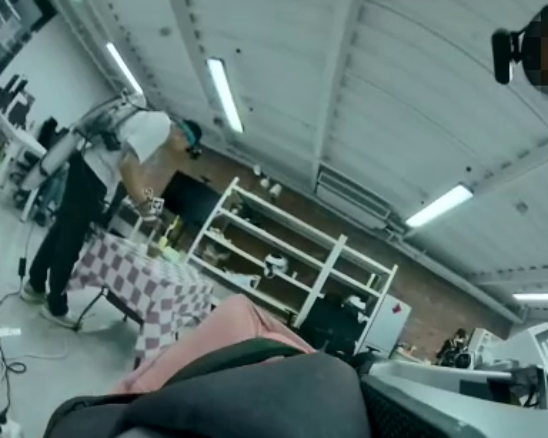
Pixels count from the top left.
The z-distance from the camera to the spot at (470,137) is 4.9ft.
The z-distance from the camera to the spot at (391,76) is 5.5ft.
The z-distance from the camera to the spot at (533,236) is 4.9ft.
